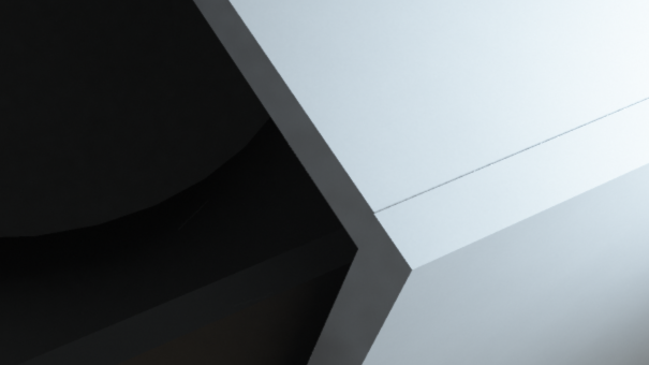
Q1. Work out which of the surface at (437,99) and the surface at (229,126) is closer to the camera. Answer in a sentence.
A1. It's the surface at (437,99).

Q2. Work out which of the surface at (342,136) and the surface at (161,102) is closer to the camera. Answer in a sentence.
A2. It's the surface at (342,136).

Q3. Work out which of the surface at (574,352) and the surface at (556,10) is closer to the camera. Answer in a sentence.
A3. It's the surface at (556,10).

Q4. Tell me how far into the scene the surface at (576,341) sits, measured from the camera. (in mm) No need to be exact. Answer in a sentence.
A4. I'd estimate 334 millimetres.

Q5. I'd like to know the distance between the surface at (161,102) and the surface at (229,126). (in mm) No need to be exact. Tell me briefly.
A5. Somewhere around 28 millimetres.

